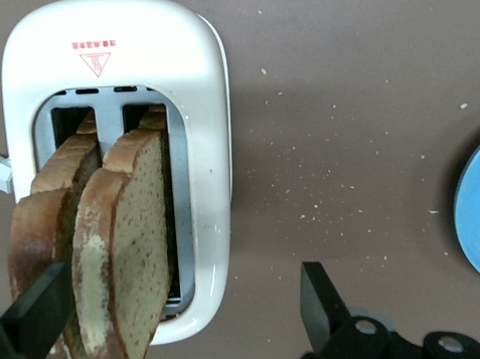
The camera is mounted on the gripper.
**Question:** If you crop this photo a little at a time from the bottom edge, which of the toaster at [111, 55] or the slice at [120, 254] gets cut off first?
**Answer:** The slice

**Question:** Turn this picture through a half turn: is the toaster at [111, 55] then on the right or left of it?
**Answer:** Right

